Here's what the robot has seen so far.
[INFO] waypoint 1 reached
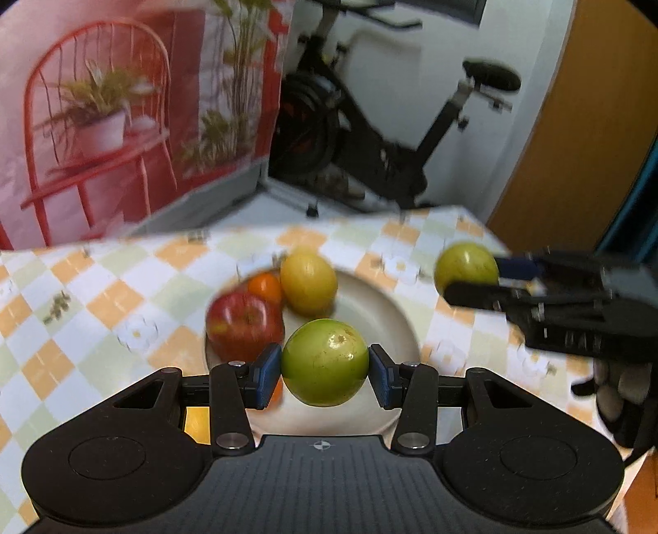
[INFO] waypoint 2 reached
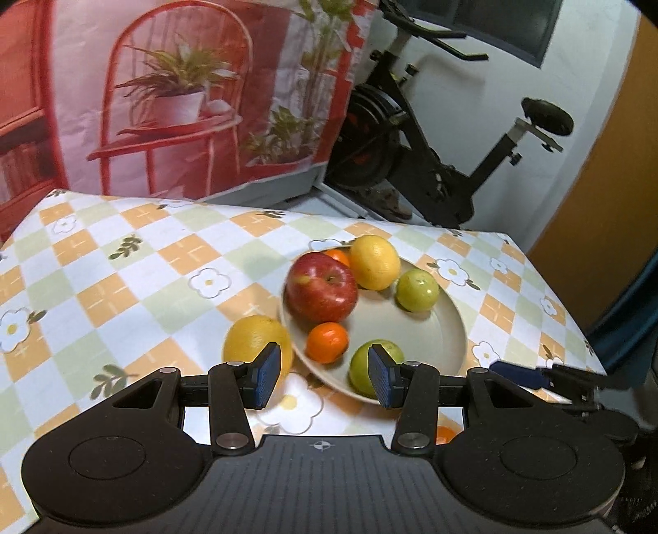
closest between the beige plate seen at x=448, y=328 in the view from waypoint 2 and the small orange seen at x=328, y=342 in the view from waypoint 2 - the small orange
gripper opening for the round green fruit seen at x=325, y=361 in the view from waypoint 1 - 1.5 inches
